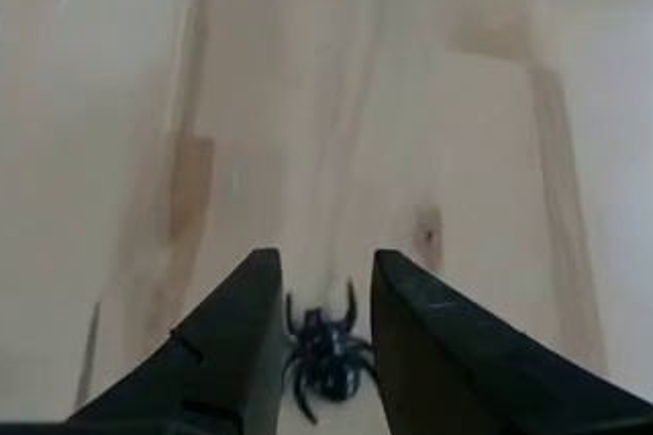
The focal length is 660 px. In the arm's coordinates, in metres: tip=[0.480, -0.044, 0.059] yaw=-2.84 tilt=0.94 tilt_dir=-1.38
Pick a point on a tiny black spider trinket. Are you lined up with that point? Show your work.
Tiny black spider trinket: pixel (329, 354)
Going straight down, the gripper lands at: (283, 377)
Offset right in the picture ≈ 0.011 m
Offset up in the picture ≈ 0.006 m
Picture right, in the arm's axes = (cos(yaw), sin(yaw)) = (cos(-2.84), sin(-2.84)) = (-0.955, -0.297)
Picture up, in the arm's axes = (-sin(yaw), cos(yaw)) = (0.297, -0.955)
Move = offset right × picture right + offset up × picture up = 0.011 × (-0.955, -0.297) + 0.006 × (0.297, -0.955) = (-0.009, -0.009) m
Target = tip + move = (0.480, -0.044) + (-0.009, -0.009) = (0.471, -0.053) m
Length of the move = √((-0.009)² + (-0.009)²) = 0.013 m
Lined up (within 0.02 m)? 0.013 < 0.02, so yes
